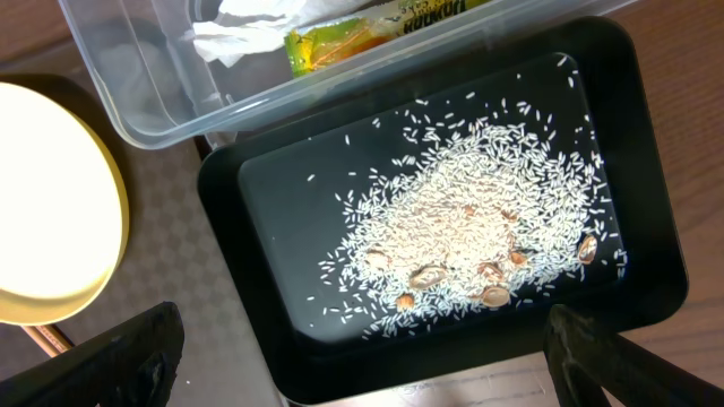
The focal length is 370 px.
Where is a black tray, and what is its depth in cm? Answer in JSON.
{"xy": [325, 369], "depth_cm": 28.5}
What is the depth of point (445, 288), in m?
0.270
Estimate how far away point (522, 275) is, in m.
0.263
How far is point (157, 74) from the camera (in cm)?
21.3
